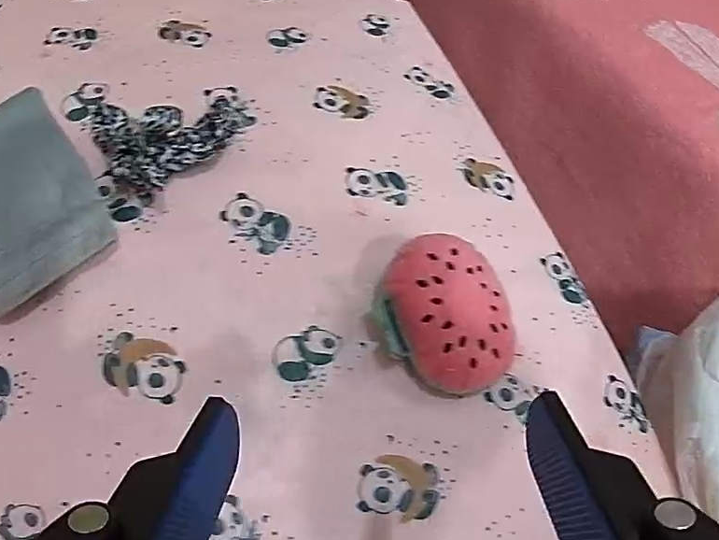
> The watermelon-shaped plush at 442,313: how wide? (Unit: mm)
57mm
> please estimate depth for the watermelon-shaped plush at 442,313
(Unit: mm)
Estimated at 244mm.
